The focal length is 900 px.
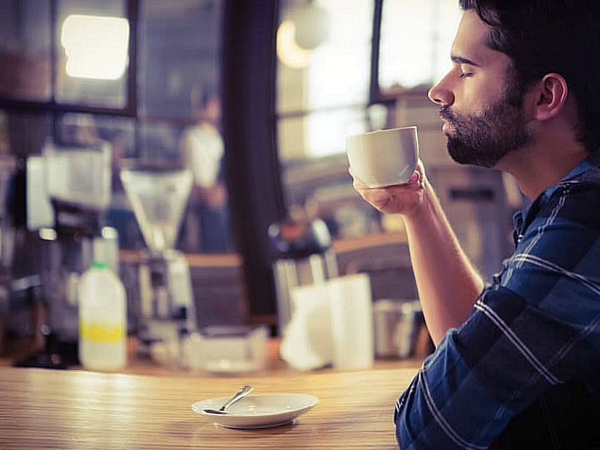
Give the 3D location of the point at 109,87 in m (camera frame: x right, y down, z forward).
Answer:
(-0.80, -0.58, 3.83)

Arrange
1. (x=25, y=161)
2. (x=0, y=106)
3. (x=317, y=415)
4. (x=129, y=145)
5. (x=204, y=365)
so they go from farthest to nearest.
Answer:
(x=129, y=145), (x=0, y=106), (x=25, y=161), (x=204, y=365), (x=317, y=415)

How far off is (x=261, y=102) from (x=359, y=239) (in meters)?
0.67

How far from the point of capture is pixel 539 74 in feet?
3.37

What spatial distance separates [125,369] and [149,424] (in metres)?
1.20

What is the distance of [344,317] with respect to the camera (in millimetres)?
2124

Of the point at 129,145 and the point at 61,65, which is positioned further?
the point at 129,145

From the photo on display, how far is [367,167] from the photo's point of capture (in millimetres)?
1076

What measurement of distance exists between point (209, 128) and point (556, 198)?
2.87 meters

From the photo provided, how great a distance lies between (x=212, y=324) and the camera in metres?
3.38

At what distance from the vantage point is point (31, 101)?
321cm

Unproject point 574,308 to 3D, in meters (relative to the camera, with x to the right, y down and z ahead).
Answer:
(0.27, 0.08, 0.87)

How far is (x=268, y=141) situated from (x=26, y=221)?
36.5 inches

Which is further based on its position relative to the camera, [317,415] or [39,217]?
[39,217]

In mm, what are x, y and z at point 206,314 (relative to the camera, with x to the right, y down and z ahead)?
(-361, 346, 3504)

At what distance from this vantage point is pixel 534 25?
102 cm

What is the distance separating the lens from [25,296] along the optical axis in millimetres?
2481

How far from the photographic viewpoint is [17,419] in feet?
3.37

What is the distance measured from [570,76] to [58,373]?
2.49 ft

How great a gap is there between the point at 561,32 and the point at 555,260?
295mm

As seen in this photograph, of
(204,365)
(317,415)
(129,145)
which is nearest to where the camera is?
(317,415)

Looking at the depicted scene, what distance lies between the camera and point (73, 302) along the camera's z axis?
233cm
